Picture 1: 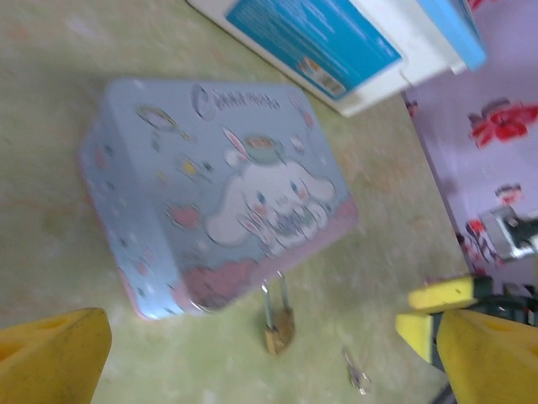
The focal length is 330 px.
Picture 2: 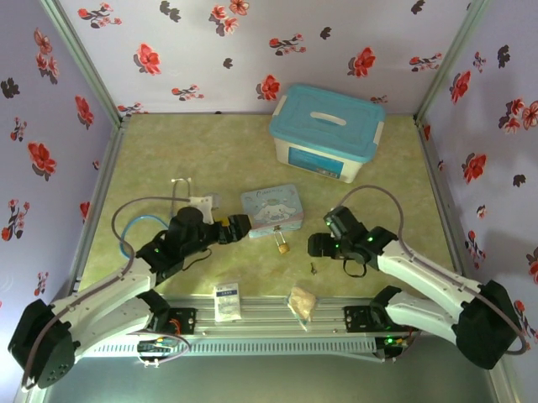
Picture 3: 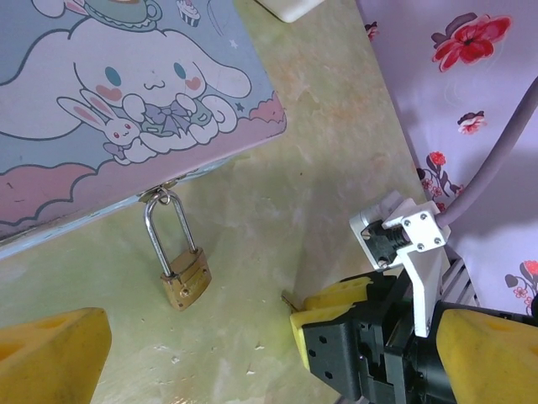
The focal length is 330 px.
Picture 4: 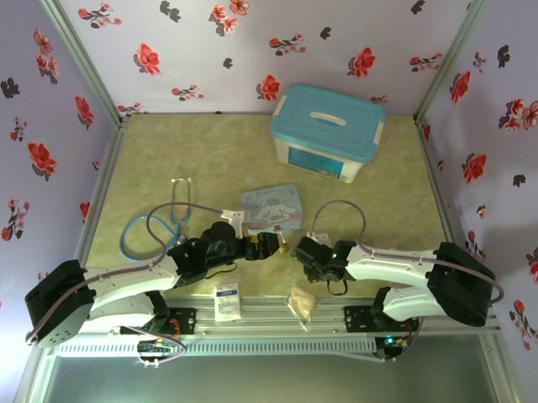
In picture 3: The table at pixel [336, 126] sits 41.8 centimetres from the camera.
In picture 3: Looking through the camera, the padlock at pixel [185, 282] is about 18.9 centimetres away.
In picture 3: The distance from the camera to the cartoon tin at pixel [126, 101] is 13.2 centimetres.
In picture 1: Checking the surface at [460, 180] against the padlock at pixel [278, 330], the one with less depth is the padlock at pixel [278, 330].
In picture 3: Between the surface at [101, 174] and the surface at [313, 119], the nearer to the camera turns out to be the surface at [101, 174].
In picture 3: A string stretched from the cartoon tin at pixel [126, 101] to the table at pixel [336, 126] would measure 32.4 centimetres.
